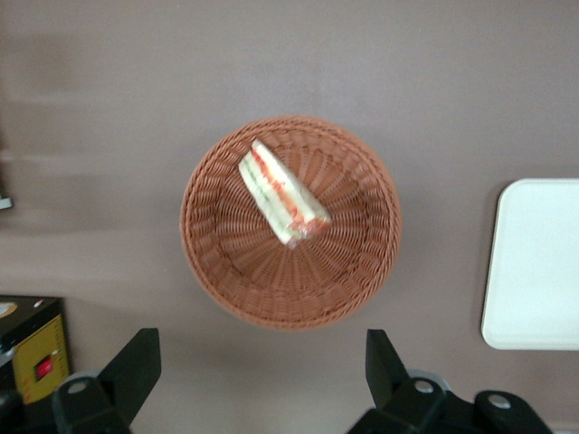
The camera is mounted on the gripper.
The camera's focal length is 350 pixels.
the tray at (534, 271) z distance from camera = 522 millimetres.
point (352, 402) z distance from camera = 588 millimetres.
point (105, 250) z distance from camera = 539 millimetres.
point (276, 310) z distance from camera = 512 millimetres.
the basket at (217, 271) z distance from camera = 506 millimetres.
